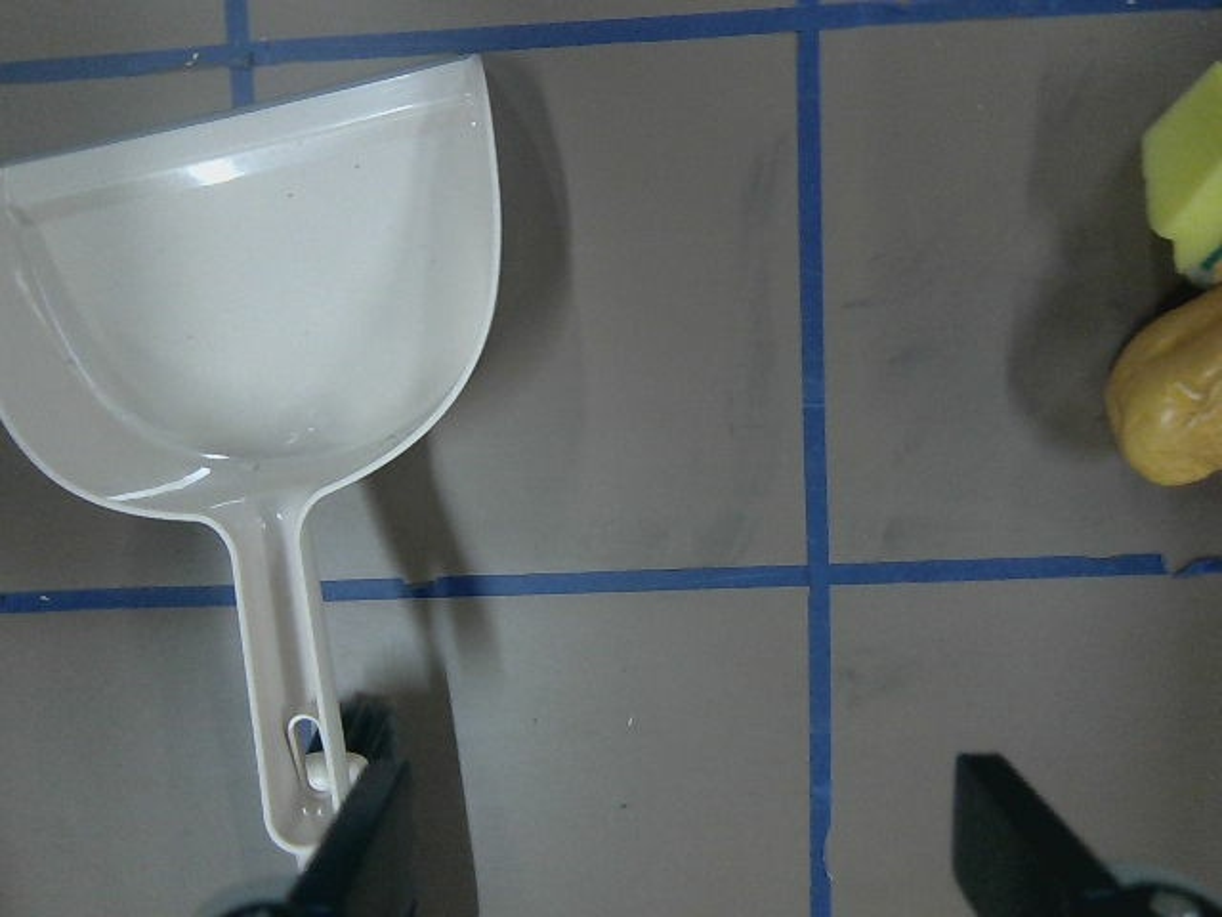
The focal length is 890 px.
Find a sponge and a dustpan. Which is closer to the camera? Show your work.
Sponge: at (1196, 182), depth ≈ 33.2 cm
Dustpan: at (247, 308), depth ≈ 39.6 cm
Comparison: 33.2 < 39.6
Closer: sponge
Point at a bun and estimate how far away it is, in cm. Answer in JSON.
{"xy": [1167, 392], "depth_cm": 34.3}
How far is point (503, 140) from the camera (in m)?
0.382
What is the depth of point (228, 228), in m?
0.390
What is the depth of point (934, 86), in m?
0.372
